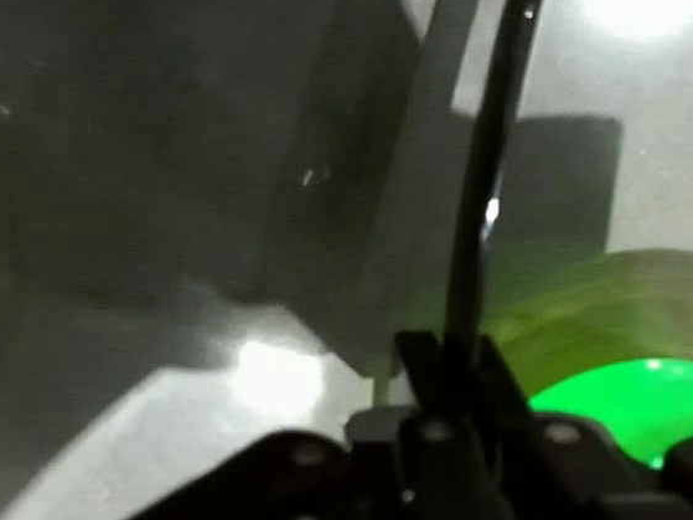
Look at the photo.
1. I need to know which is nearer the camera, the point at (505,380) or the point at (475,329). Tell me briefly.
the point at (505,380)
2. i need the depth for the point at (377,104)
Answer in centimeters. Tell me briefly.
17.2 centimetres, roughly.
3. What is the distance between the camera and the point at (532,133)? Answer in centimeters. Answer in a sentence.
That's 18.4 centimetres.
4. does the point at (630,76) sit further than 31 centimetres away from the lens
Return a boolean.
False
